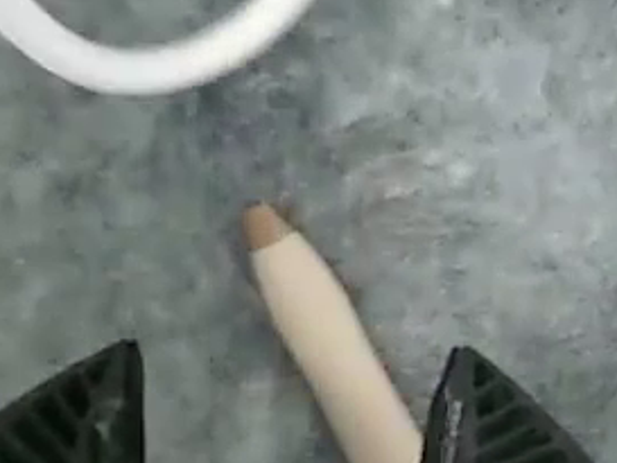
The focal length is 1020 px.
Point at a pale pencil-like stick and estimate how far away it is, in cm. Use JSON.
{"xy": [331, 342], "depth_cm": 14.7}
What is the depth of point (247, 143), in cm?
15.4
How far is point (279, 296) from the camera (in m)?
0.147
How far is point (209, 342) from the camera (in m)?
0.154
